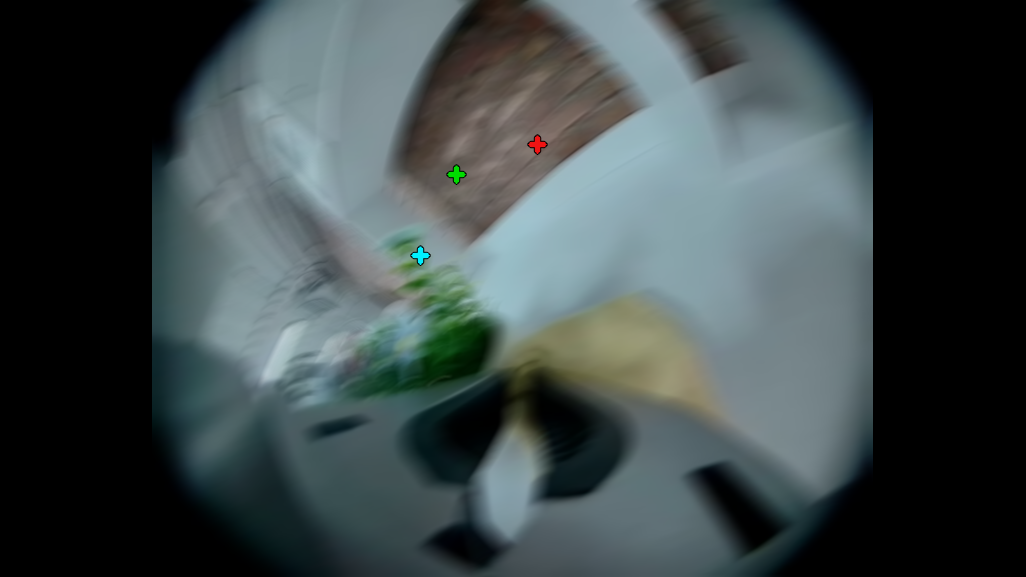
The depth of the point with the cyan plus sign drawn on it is 54 centimetres.
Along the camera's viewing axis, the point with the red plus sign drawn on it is 37 centimetres out.
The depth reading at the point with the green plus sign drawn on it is 50 centimetres.
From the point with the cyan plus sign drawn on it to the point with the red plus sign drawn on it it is 51 centimetres.
